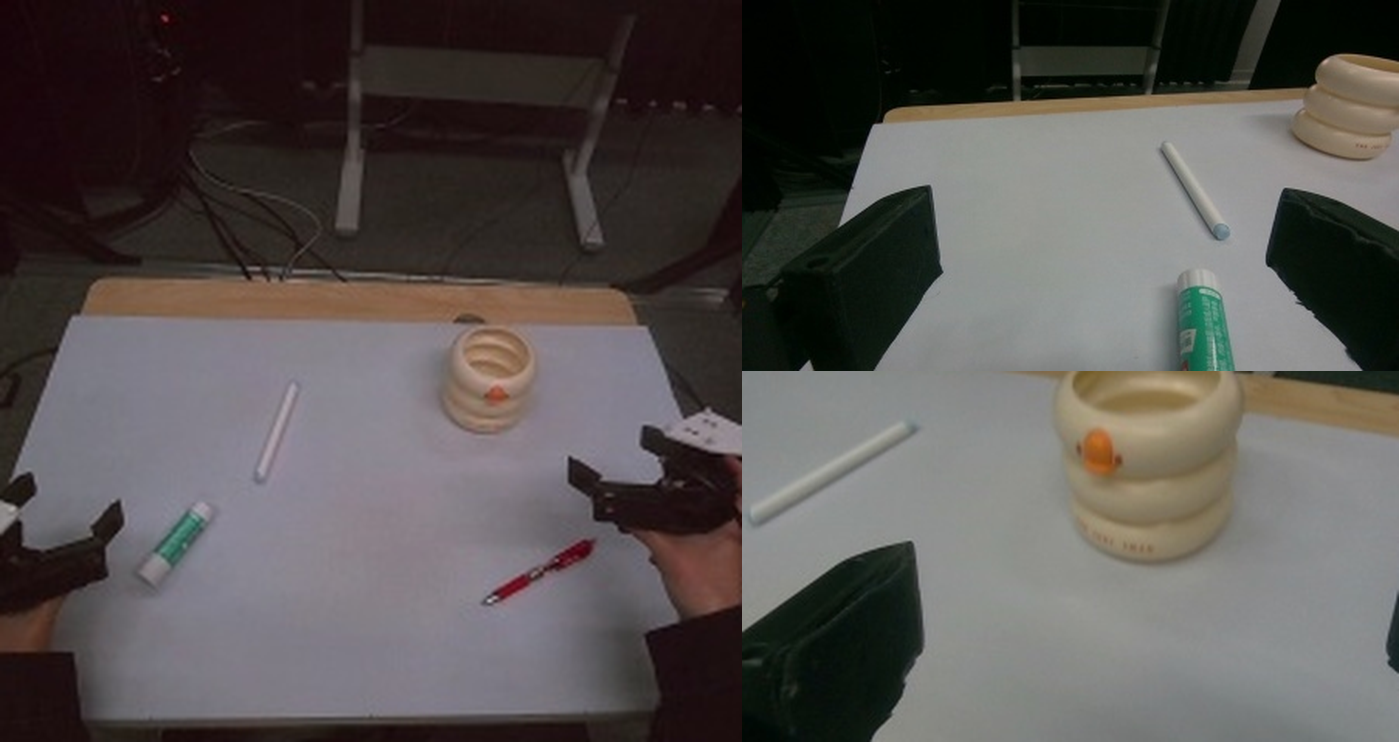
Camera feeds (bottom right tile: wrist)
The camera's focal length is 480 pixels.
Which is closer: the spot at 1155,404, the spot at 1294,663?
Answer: Going with the spot at 1294,663.
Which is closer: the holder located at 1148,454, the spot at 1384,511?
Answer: Going with the holder located at 1148,454.
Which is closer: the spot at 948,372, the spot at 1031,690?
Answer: Going with the spot at 1031,690.
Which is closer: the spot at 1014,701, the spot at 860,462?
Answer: Going with the spot at 1014,701.
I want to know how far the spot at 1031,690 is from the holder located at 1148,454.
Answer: Just about 13 cm.
